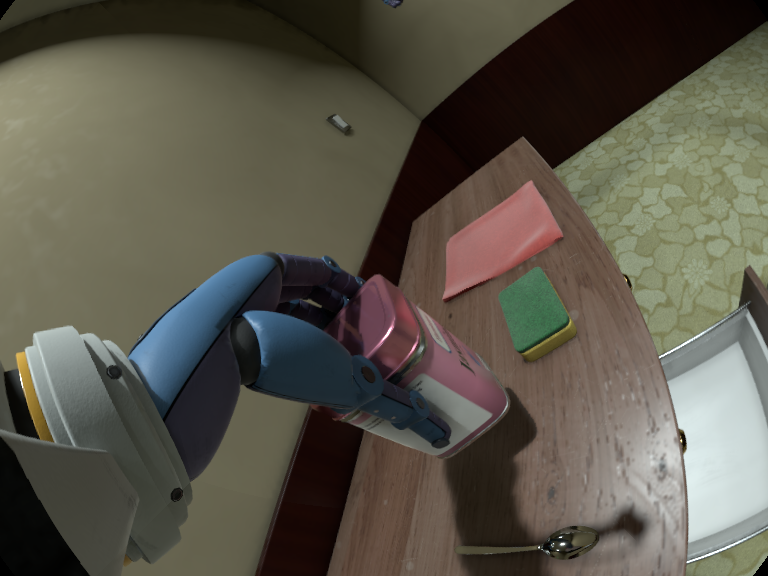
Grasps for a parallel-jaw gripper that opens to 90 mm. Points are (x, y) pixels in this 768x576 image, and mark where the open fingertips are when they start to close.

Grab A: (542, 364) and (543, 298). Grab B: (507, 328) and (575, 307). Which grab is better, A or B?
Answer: B

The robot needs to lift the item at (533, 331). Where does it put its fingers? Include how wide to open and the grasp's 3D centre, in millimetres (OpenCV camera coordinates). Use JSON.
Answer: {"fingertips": [[508, 335], [569, 295]], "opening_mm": 86, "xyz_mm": [175, 32, 286]}

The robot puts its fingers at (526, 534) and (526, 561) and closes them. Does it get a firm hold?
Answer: Yes

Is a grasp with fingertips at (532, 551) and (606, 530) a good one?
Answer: No

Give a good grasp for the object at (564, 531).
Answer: [[530, 532], [532, 561]]

